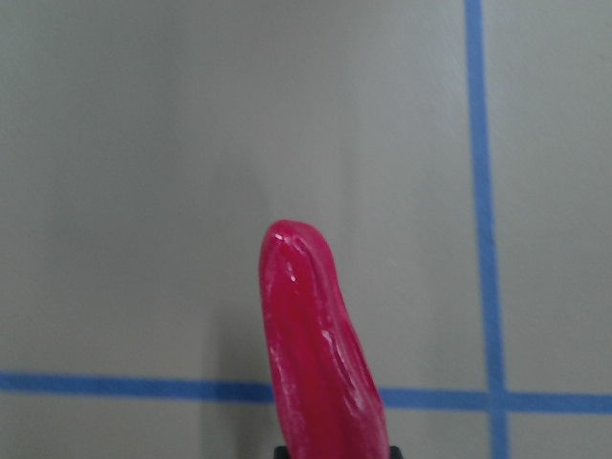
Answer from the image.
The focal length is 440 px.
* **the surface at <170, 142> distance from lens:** 0.236 m
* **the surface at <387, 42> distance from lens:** 0.244 m
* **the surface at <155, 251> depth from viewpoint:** 0.229 m
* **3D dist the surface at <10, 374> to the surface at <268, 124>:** 0.182 m
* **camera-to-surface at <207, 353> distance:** 0.223 m
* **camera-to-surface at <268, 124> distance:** 0.238 m
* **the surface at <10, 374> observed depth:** 0.221 m
